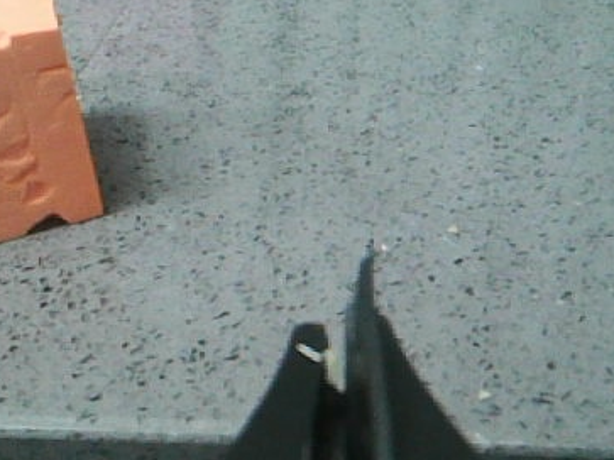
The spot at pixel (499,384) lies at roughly 187 millimetres from the camera.
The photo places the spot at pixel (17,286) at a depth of 220 millimetres.
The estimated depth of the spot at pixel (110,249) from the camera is 229 millimetres.
